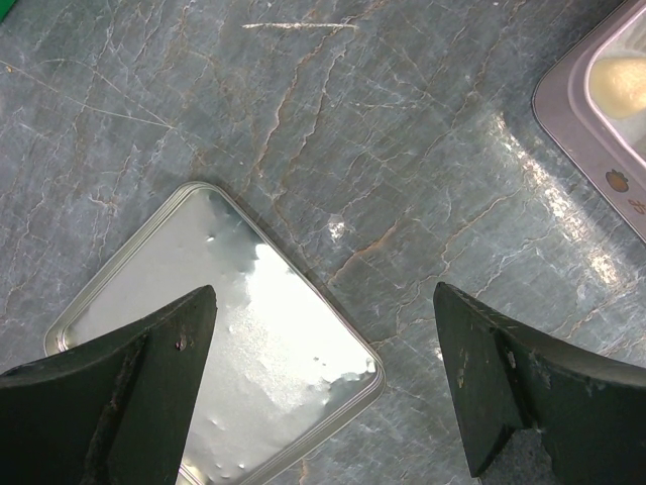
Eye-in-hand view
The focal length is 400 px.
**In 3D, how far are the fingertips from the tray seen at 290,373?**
Distance from the fingertips to the tray seen at 290,373: 0.142 meters.

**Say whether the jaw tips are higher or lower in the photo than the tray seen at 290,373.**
The jaw tips are higher in the photo.

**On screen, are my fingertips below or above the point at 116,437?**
The fingertips appear above the point at 116,437 in the photo.

